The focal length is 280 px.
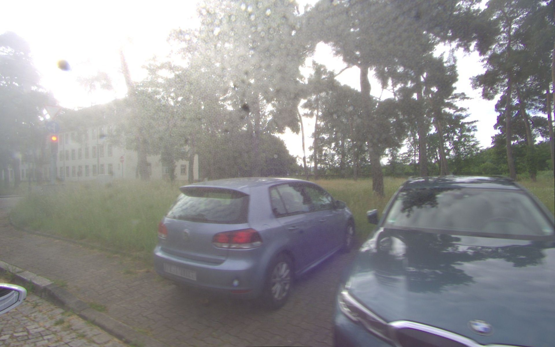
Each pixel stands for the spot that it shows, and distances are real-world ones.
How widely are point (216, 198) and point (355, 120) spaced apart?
4720 centimetres

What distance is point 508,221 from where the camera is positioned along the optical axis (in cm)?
333

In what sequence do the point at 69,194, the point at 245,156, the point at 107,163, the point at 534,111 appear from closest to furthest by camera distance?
1. the point at 69,194
2. the point at 245,156
3. the point at 534,111
4. the point at 107,163

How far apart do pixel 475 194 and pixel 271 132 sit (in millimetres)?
20595

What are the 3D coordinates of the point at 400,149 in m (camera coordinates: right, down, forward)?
(4.26, -0.97, 9.86)

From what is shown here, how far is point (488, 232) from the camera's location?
10.1 feet

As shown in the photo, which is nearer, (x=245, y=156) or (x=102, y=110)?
(x=102, y=110)

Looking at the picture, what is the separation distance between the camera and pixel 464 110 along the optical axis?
45.6 meters

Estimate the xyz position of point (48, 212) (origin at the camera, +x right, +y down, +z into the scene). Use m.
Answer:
(-7.16, 0.99, 8.85)

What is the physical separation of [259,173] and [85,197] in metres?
15.7

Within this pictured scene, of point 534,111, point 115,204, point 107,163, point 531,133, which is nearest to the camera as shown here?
point 115,204

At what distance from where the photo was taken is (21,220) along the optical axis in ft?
28.2

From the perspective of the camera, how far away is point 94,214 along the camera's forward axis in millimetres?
6971

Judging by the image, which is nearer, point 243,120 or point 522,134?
point 243,120

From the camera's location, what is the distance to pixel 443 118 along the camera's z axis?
1003 cm

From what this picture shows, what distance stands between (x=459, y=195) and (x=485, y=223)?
824mm

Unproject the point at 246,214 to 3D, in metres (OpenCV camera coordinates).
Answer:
(-0.34, 0.37, 3.04)

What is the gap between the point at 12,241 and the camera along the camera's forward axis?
265 inches

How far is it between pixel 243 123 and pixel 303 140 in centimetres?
1707

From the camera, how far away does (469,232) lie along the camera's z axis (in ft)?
13.7

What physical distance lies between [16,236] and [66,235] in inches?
72.7

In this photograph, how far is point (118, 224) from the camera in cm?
620

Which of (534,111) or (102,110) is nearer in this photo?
(102,110)
